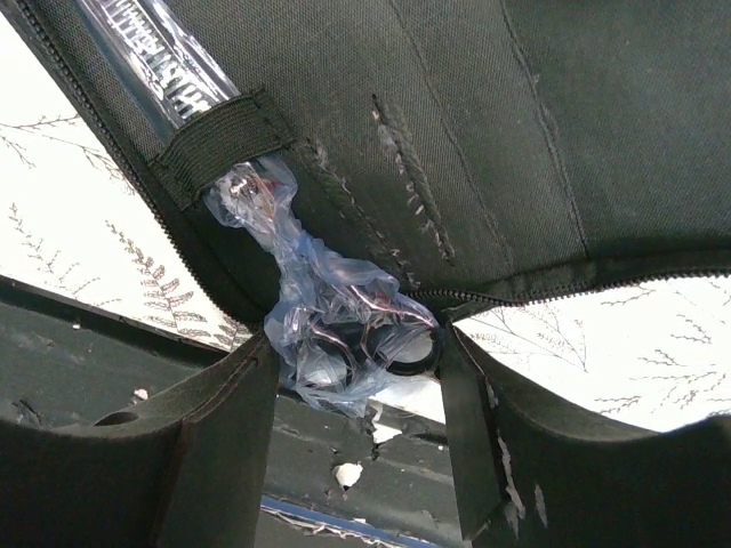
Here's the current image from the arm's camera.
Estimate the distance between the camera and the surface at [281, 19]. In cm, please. 11.1
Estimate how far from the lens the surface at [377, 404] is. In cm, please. 17.4
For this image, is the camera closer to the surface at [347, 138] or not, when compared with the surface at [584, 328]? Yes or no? Yes
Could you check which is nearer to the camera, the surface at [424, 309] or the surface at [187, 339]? surface at [424, 309]
